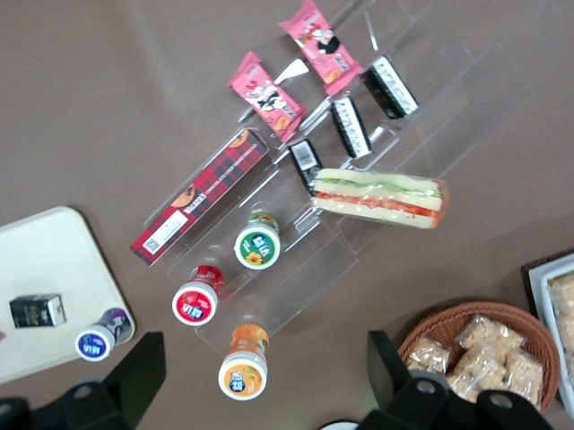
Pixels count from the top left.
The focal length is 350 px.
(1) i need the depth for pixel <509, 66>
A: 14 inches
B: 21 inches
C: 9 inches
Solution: B
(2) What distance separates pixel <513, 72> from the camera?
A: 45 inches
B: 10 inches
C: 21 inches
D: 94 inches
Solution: C
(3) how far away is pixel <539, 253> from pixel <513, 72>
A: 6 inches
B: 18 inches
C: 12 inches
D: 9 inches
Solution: C
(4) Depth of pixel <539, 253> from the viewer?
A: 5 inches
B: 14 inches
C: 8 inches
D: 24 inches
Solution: D
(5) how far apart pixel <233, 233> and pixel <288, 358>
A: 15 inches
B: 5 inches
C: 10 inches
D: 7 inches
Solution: C
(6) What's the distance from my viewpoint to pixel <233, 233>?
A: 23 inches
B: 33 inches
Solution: A
